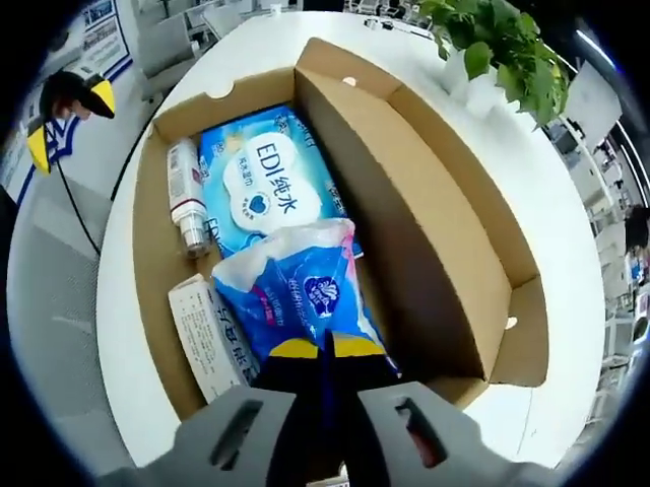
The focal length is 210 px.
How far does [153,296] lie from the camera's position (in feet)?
0.301

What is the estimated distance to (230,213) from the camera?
0.559 feet

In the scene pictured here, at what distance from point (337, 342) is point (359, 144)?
114 mm

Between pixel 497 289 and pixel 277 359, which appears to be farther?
pixel 497 289

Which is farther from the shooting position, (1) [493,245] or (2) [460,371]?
(1) [493,245]

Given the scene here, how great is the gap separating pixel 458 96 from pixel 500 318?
44.2 cm

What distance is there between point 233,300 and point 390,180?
116 millimetres

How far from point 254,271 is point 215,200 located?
0.094 m

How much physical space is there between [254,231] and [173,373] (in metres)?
0.121

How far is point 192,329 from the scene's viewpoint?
97 millimetres

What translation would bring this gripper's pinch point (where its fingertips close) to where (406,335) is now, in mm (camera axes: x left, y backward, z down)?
(-49, -14, 17)

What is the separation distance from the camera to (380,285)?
16.3 cm

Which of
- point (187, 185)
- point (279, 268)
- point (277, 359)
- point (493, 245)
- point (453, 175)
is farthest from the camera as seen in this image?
point (453, 175)

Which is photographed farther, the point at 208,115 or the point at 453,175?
the point at 453,175

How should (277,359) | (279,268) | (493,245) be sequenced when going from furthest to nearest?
(493,245)
(279,268)
(277,359)

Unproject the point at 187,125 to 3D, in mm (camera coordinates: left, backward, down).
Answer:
(137, -156, -113)

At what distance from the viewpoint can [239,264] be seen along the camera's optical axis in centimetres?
12.7

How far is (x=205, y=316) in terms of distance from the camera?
10.1 centimetres

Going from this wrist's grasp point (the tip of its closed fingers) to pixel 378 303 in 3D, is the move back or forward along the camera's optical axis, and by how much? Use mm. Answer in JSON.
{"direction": "forward", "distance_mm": 39}

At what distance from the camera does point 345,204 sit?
173 mm

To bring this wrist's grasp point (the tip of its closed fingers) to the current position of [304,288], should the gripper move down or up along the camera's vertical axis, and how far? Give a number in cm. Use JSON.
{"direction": "up", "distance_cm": 3.1}

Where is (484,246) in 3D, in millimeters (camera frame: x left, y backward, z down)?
(-148, -160, 6)

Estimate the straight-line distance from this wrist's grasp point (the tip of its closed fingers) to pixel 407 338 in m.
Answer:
0.056

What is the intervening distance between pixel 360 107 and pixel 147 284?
210 millimetres

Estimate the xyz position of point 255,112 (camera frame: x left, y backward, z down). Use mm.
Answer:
(73, -185, -132)

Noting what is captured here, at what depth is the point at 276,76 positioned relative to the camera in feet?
0.520

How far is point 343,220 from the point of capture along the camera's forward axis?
12.7 cm
